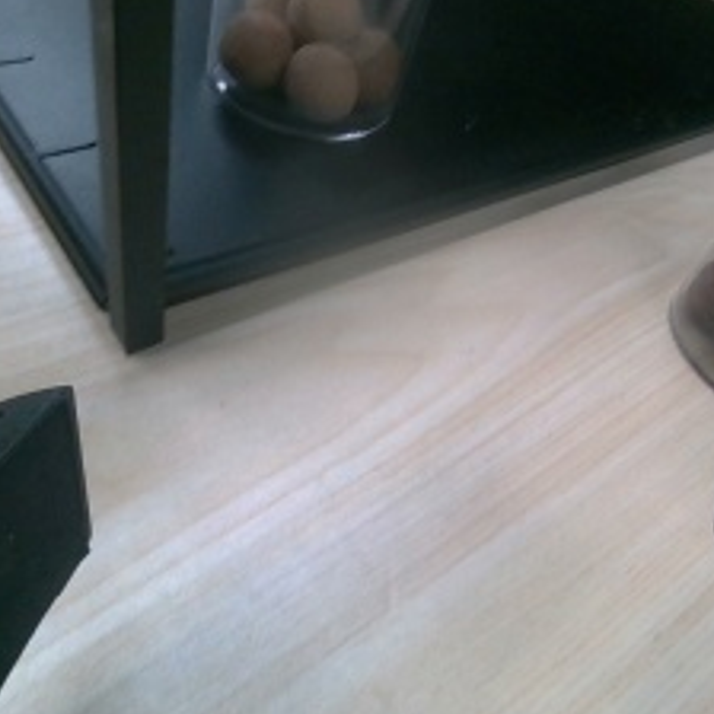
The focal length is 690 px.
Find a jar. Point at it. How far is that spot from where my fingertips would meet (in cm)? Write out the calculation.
Where the fingertips would meet: at (394, 412), depth ≈ 11.4 cm
Jar: at (313, 39), depth ≈ 19.8 cm
Forward = object depth - fingertip depth = 19.8 - 11.4 = 8.4 cm
Right of the fingertips ≈ -1.6 cm
Down from the fingertips ≈ -10.1 cm
Total distance = √(forward² + right² + down²) = √(8.4² + (-1.6)² + (-10.1)²) = 13.2 cm
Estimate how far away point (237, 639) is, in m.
0.131
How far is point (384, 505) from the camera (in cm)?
15.5
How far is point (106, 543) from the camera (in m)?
0.137
